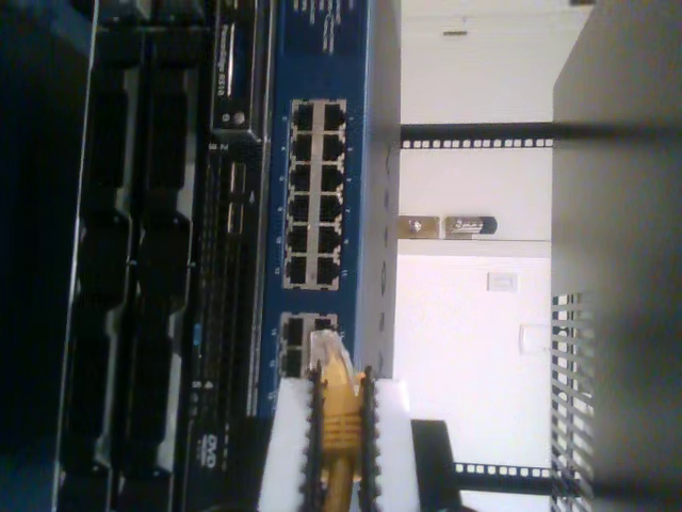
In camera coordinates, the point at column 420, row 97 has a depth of 408.2 cm.
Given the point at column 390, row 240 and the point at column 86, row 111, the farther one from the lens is the point at column 390, row 240.
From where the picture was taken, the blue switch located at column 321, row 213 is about 29.3 cm away.
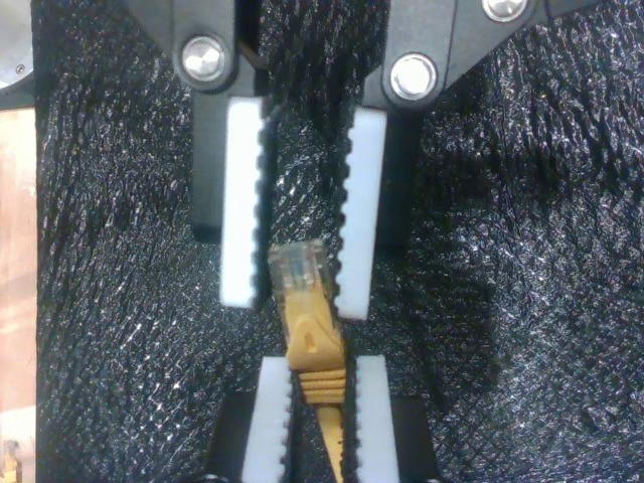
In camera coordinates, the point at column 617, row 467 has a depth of 32.9 cm.
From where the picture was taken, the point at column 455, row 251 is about 35.5 cm away.
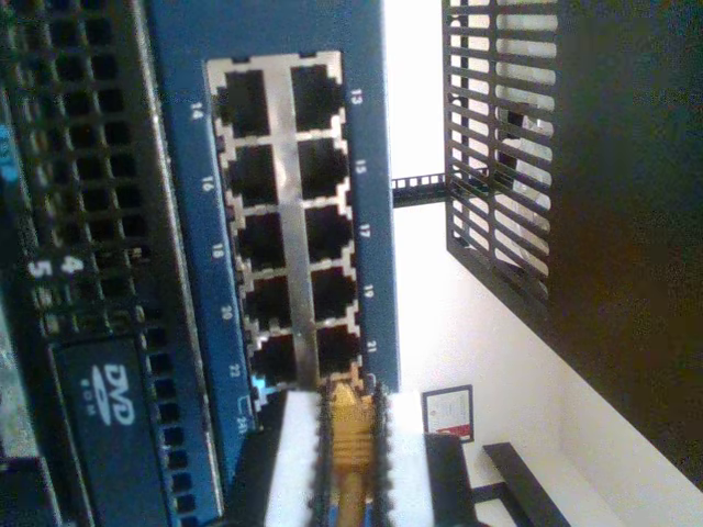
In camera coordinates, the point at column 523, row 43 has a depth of 40.8 cm.
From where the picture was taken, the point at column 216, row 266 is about 13.6 cm away.
